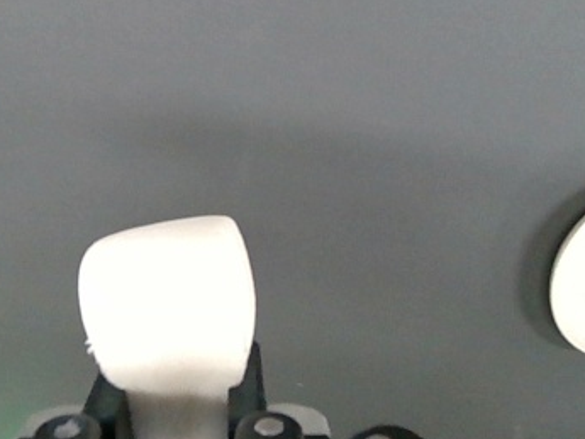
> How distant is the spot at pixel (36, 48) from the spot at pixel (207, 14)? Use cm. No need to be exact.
Approximately 14 centimeters.
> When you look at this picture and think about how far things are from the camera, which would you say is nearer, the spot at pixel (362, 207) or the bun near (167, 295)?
The bun near (167, 295).
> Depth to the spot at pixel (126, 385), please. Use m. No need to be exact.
Approximately 0.14 meters.
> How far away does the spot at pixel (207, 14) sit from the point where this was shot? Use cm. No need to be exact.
Approximately 50 centimeters.
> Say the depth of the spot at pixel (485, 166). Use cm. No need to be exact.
Approximately 61 centimeters.
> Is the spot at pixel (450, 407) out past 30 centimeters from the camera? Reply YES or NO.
YES.
